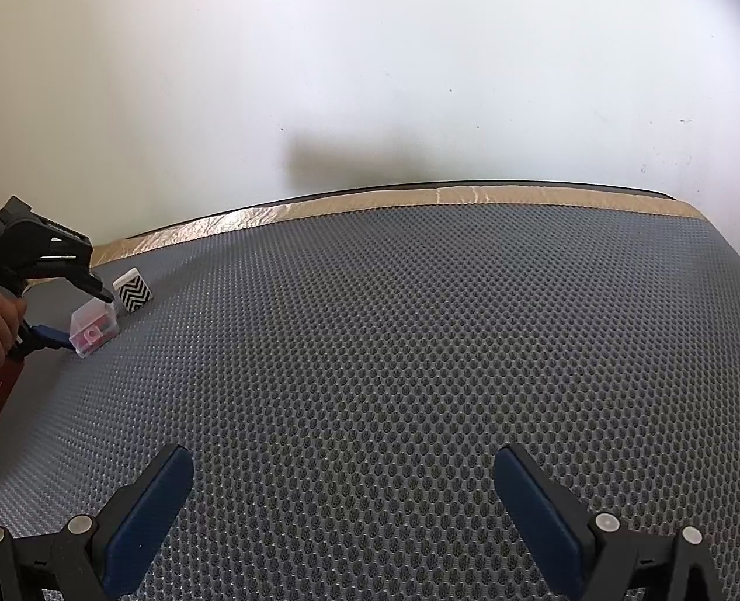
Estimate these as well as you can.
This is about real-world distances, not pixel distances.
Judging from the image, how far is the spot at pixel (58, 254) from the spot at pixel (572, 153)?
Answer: 52.3 centimetres.
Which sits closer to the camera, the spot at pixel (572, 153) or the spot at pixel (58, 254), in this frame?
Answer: The spot at pixel (58, 254).
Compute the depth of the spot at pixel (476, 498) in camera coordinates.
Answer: 12.3 centimetres.
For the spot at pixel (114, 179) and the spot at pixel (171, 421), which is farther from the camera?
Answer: The spot at pixel (114, 179).
